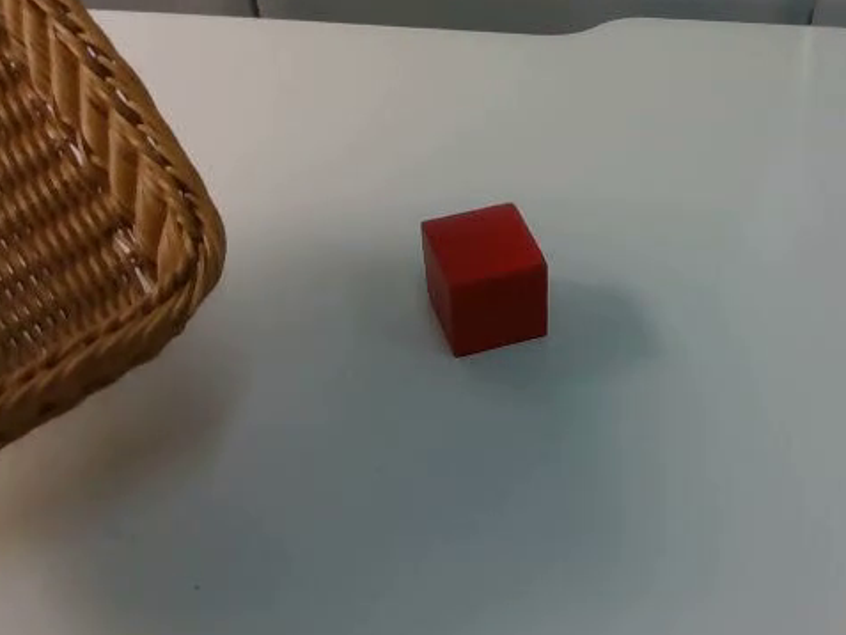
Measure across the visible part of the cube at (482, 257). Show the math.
Actual size ≈ 6.9 cm
Edge pixels: (473, 209), (501, 346)
Apparent size = √((501 - 473)² + (346 - 209)²) = 140 px
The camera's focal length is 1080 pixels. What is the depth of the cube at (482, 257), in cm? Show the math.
Distance from the camera = focal length × actual size / apparent size = 1080 × 6.9 / 140 = 53.2 cm
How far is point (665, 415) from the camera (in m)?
0.510
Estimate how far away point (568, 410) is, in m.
0.513
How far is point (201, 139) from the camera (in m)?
0.660
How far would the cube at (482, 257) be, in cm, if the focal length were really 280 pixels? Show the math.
Distance from the camera = focal length × actual size / apparent size = 280 × 6.9 / 140 = 13.8 cm
